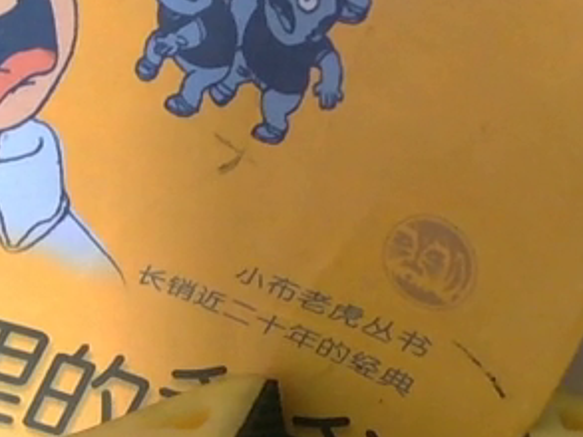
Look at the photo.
Depth of the spot at [554, 237] from the viewer in cm?
It's roughly 7.3 centimeters from the lens.
Pick the farther one: the spot at [86, 406] or the spot at [269, 179].
I'd go with the spot at [86, 406].
Work out how far the spot at [245, 219] is from the camera's viewpoint. Give it in cm.
Close to 8.5 centimeters.
What's the depth of the spot at [552, 201] in this frame in cm?
It's roughly 7.2 centimeters from the lens.
The spot at [233, 344] from the spot at [245, 219], distance in cm?
Looks like 1.5 centimeters.
